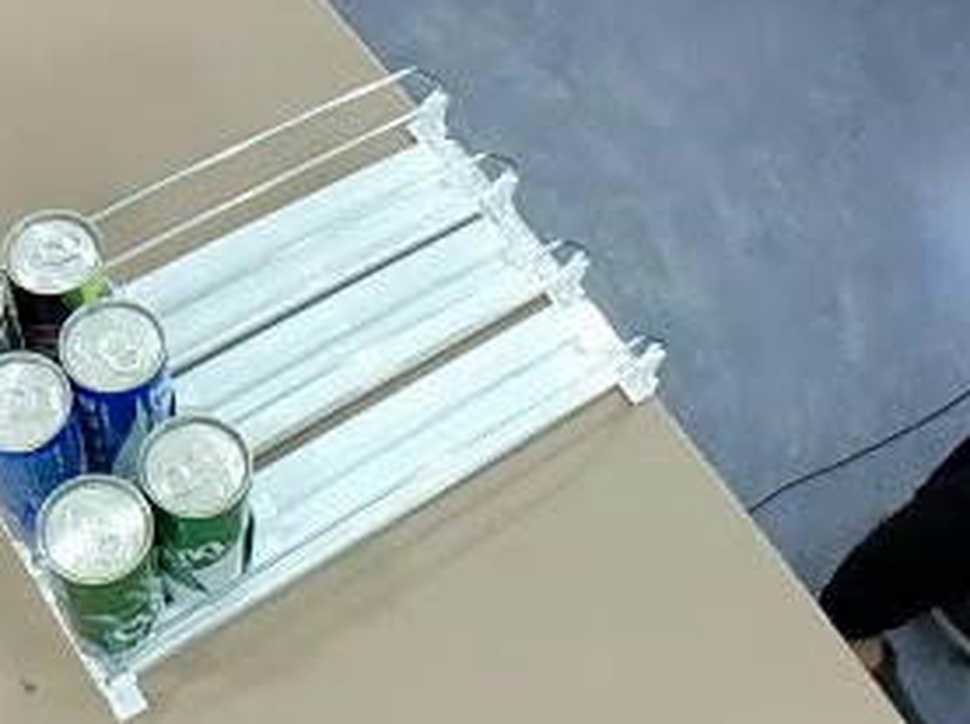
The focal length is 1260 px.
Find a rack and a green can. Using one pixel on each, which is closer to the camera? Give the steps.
Rack: pixel (383, 327), depth: about 76.5 cm
Green can: pixel (92, 529), depth: about 54.5 cm
Depths: 54.5 < 76.5
Answer: green can
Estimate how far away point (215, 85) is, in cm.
83.3
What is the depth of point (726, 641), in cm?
70.9
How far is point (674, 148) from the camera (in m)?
2.012
